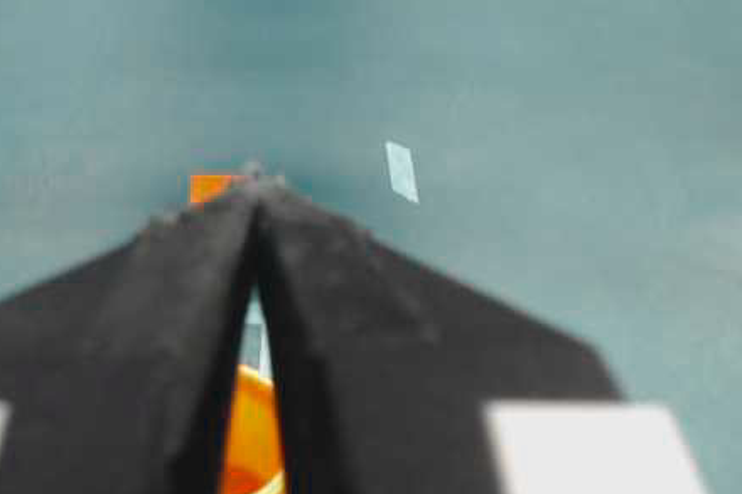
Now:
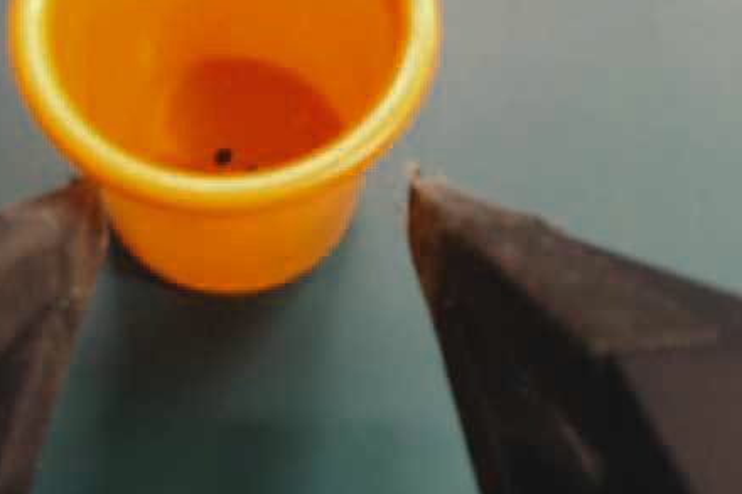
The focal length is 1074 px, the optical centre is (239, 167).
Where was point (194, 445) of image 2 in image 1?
out of view
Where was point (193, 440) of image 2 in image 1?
out of view
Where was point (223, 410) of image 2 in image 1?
out of view
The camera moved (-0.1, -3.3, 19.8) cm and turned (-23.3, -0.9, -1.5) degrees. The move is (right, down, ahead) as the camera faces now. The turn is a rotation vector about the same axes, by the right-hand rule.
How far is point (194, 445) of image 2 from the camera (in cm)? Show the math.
Match in image 1: out of view, so can't triangulate
Estimated depth ≈ 17.5 cm
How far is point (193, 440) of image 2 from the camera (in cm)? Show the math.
Match in image 1: out of view, so can't triangulate
Estimated depth ≈ 17.5 cm
